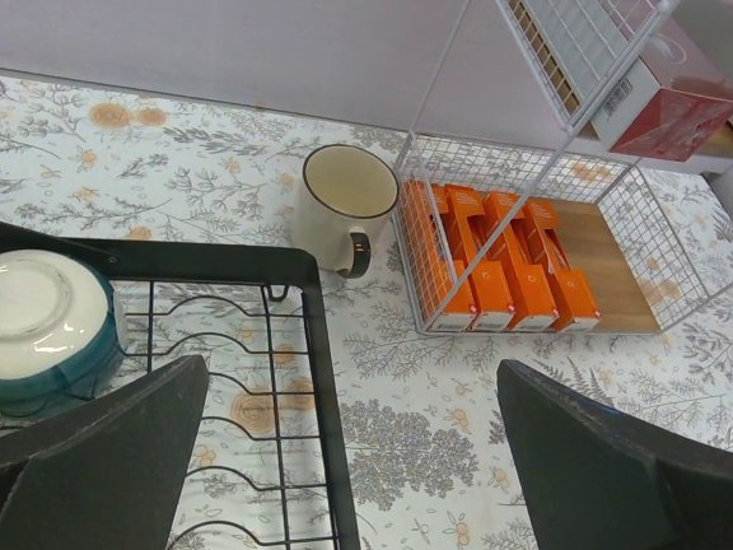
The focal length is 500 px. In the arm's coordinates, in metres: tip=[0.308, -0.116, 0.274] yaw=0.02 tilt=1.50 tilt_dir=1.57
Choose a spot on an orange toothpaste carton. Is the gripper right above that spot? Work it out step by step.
Orange toothpaste carton: at (465, 210)
Going straight down, the gripper lands at: (248, 531)
Error right in the picture ≈ 0.178 m
Error up in the picture ≈ 0.316 m
Picture right, in the arm's axes = (cos(yaw), sin(yaw)) = (cos(0.02), sin(0.02)) = (1.000, 0.020)
Picture up, in the arm's axes = (-sin(yaw), cos(yaw)) = (-0.020, 1.000)
Move = error right × picture right + error up × picture up = 0.178 × (1.000, 0.020) + 0.316 × (-0.020, 1.000) = (0.172, 0.320) m
Target = tip + move = (0.308, -0.116) + (0.172, 0.320) = (0.480, 0.204) m
Length of the move = √(0.172² + 0.320²) = 0.363 m
Lined up (within 0.02 m)? 0.363 ≥ 0.02, so no
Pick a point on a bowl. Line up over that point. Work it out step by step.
Bowl: at (41, 318)
Going straight down, the gripper lands at: (248, 531)
Error right in the picture ≈ -0.147 m
Error up in the picture ≈ 0.096 m
Picture right, in the arm's axes = (cos(yaw), sin(yaw)) = (cos(0.02), sin(0.02)) = (1.000, 0.020)
Picture up, in the arm's axes = (-sin(yaw), cos(yaw)) = (-0.020, 1.000)
Move = error right × picture right + error up × picture up = -0.147 × (1.000, 0.020) + 0.096 × (-0.020, 1.000) = (-0.149, 0.093) m
Target = tip + move = (0.308, -0.116) + (-0.149, 0.093) = (0.159, -0.023) m
Length of the move = √((-0.149)² + 0.093²) = 0.176 m
Already lined up (within 0.02 m)? 0.176 ≥ 0.02, so no
